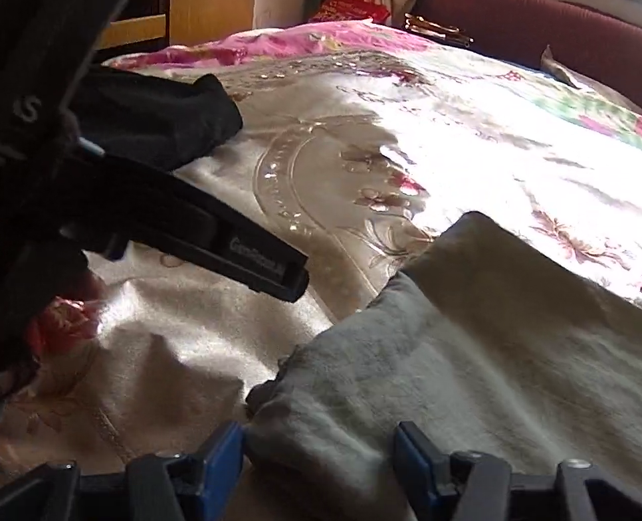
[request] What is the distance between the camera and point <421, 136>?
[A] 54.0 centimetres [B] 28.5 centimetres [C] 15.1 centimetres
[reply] A
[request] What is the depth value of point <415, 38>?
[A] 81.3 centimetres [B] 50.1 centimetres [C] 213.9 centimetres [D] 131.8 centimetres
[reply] D
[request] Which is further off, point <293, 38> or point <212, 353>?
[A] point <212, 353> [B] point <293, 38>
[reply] B
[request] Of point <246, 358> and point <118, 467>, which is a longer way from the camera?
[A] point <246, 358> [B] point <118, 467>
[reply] A
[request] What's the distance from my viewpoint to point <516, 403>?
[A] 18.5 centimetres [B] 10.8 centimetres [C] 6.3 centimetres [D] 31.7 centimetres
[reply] A
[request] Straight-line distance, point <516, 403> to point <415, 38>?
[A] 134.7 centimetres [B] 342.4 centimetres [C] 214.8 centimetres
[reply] A
